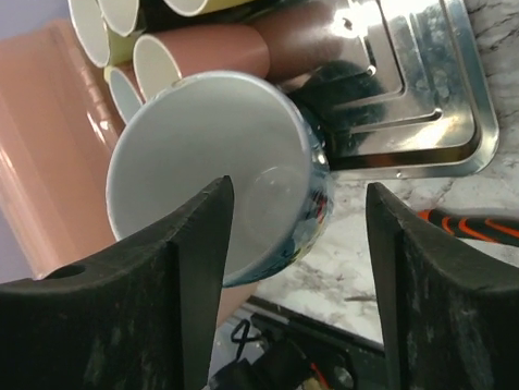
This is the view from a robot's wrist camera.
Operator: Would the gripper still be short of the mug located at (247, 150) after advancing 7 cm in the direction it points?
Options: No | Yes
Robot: No
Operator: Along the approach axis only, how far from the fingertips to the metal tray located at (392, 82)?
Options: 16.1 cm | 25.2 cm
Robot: 16.1 cm
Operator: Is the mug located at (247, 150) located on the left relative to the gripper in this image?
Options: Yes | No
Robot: Yes
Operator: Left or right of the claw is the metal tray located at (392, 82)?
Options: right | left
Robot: right
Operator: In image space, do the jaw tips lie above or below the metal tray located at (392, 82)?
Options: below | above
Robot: below
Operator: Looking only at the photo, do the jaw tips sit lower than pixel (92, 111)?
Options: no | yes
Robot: yes
